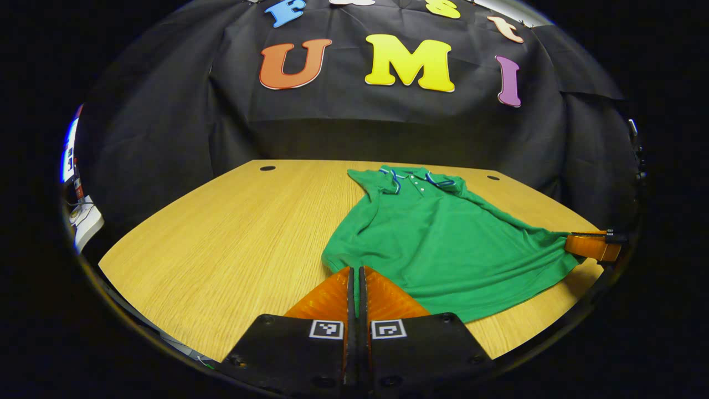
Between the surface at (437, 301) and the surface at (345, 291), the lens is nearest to the surface at (345, 291).
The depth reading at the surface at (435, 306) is 133 mm.
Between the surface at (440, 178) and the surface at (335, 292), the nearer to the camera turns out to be the surface at (335, 292).
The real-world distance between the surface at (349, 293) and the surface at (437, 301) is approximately 107 mm.
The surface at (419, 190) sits 397 mm from the camera.
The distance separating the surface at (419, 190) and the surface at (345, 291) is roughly 350 mm.
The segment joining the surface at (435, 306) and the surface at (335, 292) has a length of 110 mm.
